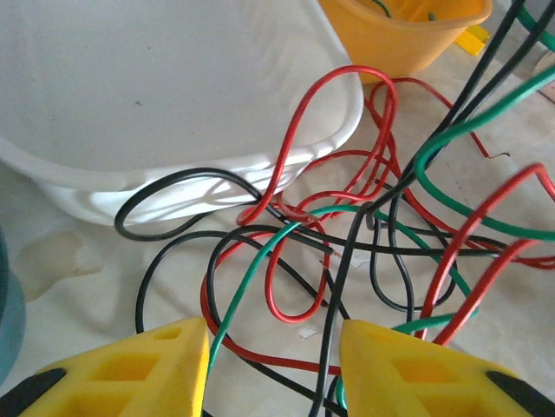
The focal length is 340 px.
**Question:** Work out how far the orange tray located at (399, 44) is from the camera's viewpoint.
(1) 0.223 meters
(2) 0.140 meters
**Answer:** (1) 0.223 meters

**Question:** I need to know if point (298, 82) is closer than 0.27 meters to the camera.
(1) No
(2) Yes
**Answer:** (2) Yes

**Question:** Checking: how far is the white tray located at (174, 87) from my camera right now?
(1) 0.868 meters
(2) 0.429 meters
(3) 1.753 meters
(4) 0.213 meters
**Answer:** (4) 0.213 meters

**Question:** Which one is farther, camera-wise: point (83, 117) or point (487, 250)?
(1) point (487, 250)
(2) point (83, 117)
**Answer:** (1) point (487, 250)

